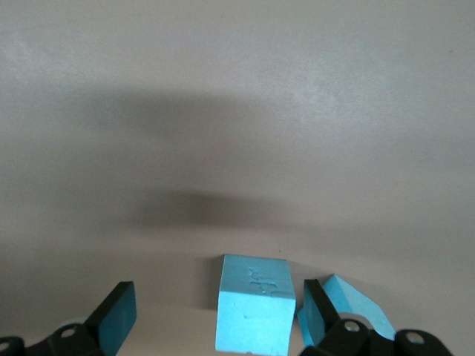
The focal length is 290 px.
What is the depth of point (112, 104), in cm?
24.5
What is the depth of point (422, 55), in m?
0.227
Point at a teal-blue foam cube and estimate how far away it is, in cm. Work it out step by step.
Location: (256, 302)
Endpoints: (218, 302), (294, 309)
Size in pixels = sqrt((294 - 218)**2 + (309 - 302)**2) = 76 px
True size ~ 6.1 cm
Depth = focal length * true size / size in pixels = 290 * 6.1 / 76 = 23.3 cm
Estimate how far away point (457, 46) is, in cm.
22.4
